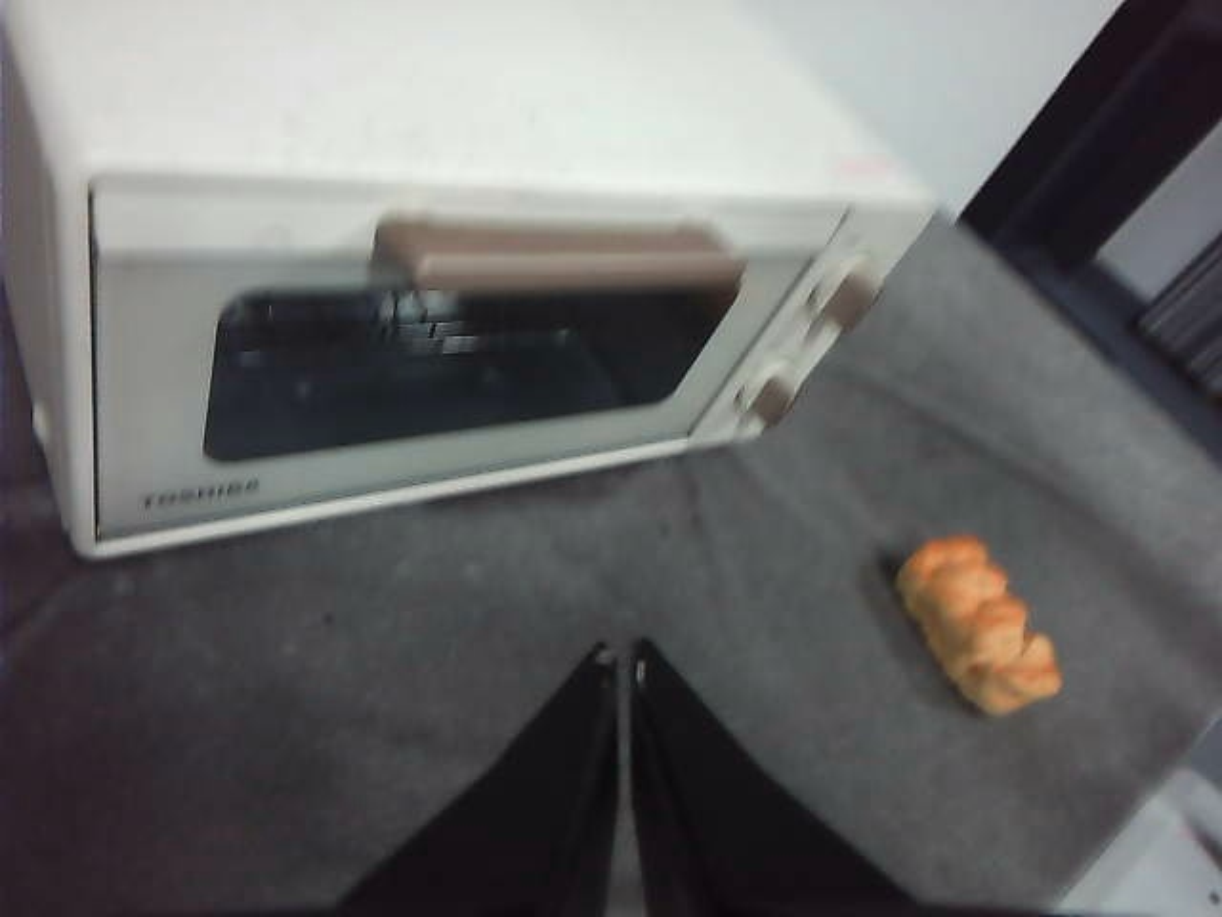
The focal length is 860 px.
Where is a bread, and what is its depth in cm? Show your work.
Position in the image: (965, 610)
Edge pixels: (936, 654), (1019, 599)
Apparent size = √((1019 - 936)² + (654 - 599)²) = 100 px
Actual size ≈ 5.5 cm
Depth = focal length × actual size / apparent size = 860 × 5.5 / 100 = 47.3 cm
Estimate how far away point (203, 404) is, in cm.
29.0
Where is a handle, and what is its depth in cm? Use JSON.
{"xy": [447, 256], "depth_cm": 25.3}
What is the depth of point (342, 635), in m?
0.371
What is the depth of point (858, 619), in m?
0.502
